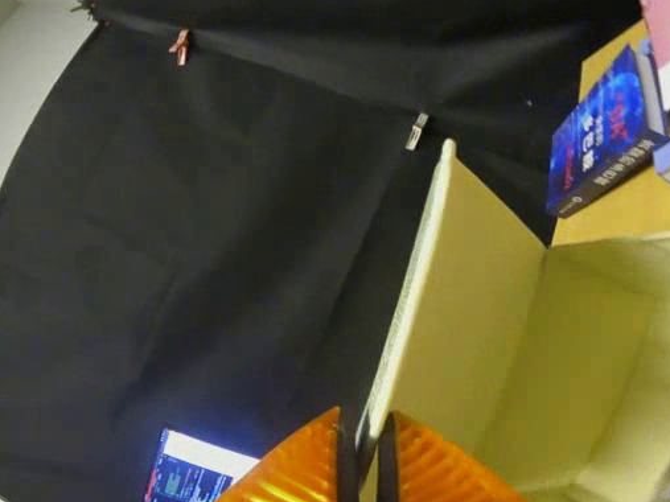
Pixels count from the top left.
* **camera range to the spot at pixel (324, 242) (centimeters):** 101.7
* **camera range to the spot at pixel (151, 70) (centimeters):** 106.8
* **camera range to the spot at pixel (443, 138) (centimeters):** 103.6
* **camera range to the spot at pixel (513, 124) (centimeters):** 95.2
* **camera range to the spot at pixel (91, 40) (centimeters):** 106.5
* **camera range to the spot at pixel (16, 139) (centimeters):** 115.6
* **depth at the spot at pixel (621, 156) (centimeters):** 41.3
